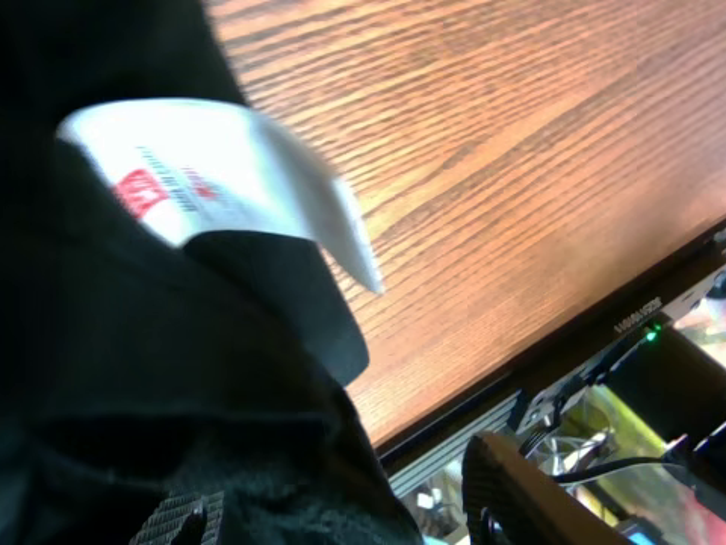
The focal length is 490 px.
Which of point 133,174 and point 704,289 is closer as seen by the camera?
point 133,174

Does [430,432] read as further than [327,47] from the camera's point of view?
Yes

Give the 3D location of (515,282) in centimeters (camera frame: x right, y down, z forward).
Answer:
(7.4, 0.5, 24.3)

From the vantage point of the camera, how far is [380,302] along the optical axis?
0.185 m

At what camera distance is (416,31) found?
0.114m

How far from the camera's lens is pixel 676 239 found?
0.355 meters

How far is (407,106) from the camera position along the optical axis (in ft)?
0.421

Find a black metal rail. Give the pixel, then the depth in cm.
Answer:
[573,351], 32.7 cm

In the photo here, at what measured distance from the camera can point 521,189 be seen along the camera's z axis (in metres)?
0.188

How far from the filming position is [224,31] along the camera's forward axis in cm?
9.0

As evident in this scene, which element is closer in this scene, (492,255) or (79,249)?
(79,249)

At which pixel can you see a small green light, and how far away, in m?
(651, 336), 0.334 m

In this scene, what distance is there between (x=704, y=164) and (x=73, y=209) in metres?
0.316

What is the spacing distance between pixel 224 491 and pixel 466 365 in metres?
0.210

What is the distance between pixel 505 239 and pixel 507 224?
0.010 metres

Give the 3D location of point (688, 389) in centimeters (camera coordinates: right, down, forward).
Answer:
(20.1, 7.2, 30.7)

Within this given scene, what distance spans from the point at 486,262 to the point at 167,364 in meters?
0.145

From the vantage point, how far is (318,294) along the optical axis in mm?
154

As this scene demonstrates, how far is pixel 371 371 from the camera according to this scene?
22.1cm
